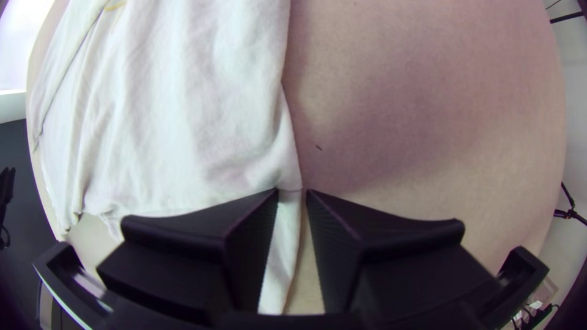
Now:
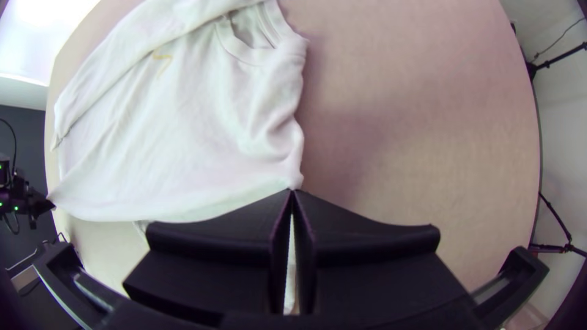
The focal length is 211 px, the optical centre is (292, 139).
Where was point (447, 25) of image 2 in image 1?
out of view
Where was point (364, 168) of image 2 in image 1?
[399, 104]
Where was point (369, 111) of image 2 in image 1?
[395, 25]
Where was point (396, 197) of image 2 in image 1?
[442, 147]
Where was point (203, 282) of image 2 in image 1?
on the gripper
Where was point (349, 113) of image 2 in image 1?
[368, 26]
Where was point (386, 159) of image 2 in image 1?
[425, 91]
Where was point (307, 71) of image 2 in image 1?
out of view
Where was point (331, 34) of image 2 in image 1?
out of view
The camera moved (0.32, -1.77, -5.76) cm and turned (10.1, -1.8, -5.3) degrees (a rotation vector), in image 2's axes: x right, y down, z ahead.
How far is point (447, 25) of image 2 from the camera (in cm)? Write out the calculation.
Match in image 1: out of view, so can't triangulate
Depth by eye ≈ 14.2 cm
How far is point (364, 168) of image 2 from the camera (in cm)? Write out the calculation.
Match in image 1: (399, 104)
Lens distortion: too large to triangulate
Depth by eye ≈ 15.5 cm
